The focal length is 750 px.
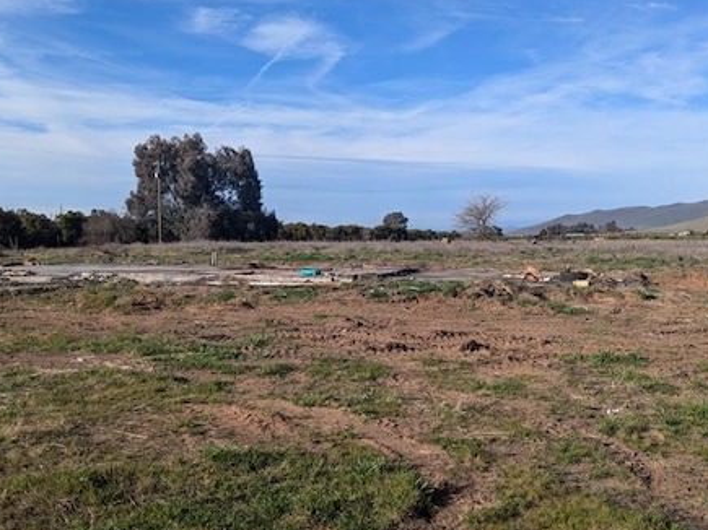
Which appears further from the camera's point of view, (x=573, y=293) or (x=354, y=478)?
(x=573, y=293)

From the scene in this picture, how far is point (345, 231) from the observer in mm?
67127

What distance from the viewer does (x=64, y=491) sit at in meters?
4.88

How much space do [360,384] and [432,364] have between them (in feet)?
5.10

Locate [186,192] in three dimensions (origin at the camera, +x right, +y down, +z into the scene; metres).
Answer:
(-14.45, -6.24, 64.49)

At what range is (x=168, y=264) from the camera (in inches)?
1239

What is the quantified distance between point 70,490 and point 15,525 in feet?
1.65

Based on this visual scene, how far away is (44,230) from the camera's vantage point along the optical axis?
49.6 meters

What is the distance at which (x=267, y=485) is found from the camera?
5.09 metres

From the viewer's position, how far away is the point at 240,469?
5372 millimetres

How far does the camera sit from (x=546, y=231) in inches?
2934

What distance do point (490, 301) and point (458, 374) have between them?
7.96 meters

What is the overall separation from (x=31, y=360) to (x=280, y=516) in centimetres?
654

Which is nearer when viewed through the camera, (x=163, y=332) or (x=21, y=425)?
(x=21, y=425)

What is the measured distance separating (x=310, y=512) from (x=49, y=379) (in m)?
5.12

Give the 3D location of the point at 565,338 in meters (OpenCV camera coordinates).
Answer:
(3.40, 1.19, 11.95)

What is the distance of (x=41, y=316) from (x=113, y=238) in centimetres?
4025

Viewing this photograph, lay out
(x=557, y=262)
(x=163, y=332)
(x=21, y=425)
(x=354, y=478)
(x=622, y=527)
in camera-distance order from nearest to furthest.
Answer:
(x=622, y=527)
(x=354, y=478)
(x=21, y=425)
(x=163, y=332)
(x=557, y=262)

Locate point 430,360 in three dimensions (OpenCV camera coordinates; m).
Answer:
(1.03, 1.28, 10.01)

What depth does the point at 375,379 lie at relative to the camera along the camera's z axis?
8747mm

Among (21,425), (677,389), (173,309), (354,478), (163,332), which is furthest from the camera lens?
(173,309)

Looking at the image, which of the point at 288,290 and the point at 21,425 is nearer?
the point at 21,425

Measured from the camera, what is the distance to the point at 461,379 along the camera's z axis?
28.7 ft
